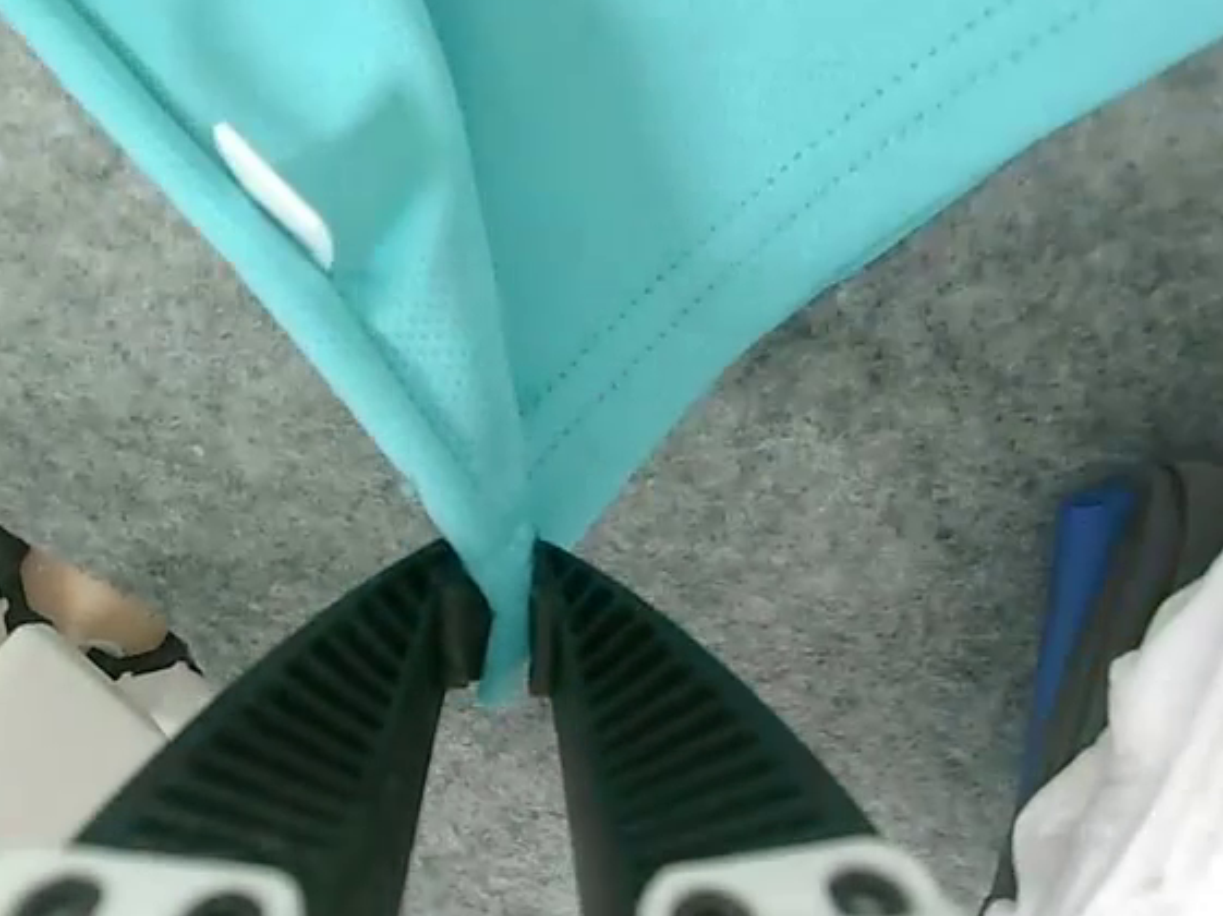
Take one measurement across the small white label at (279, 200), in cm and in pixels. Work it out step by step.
Physical size ≈ 2.2 cm
Edges: (212, 130), (332, 254)
Apparent size = √((332 − 212)² + (254 − 130)²) = 173 px
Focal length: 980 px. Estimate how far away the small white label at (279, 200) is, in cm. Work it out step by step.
Depth = focal length × physical size ÷ apparent size = 980 × 2.2 ÷ 173 = 12.5 cm
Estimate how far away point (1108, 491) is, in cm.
16.1
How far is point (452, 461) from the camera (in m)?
0.133
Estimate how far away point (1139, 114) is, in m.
0.136
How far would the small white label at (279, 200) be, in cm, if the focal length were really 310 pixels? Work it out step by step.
Depth = focal length × physical size ÷ apparent size = 310 × 2.2 ÷ 173 = 3.9 cm
